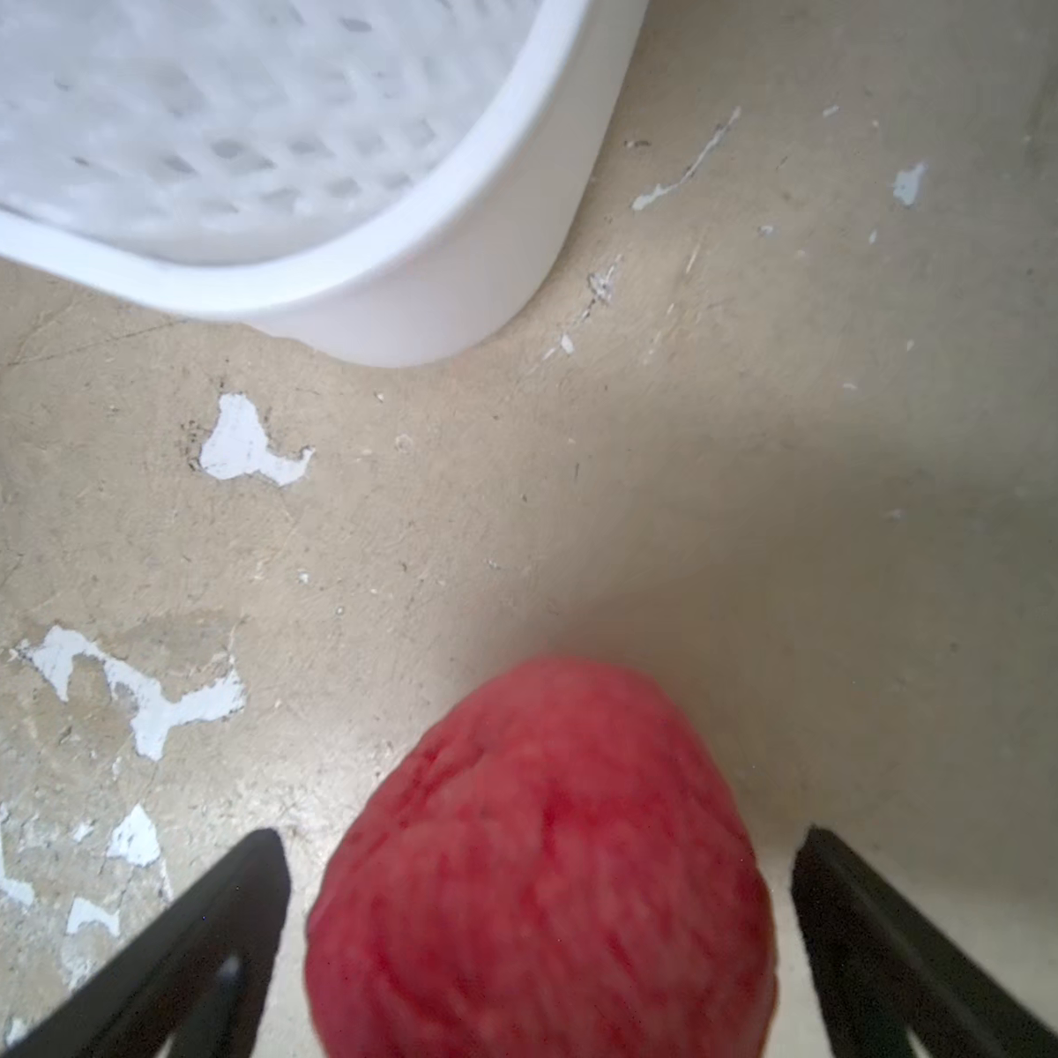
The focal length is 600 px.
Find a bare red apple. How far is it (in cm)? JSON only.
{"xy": [546, 897], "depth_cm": 7.0}
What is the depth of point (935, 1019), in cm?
6.4
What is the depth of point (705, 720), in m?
0.129
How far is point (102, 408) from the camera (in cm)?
15.9
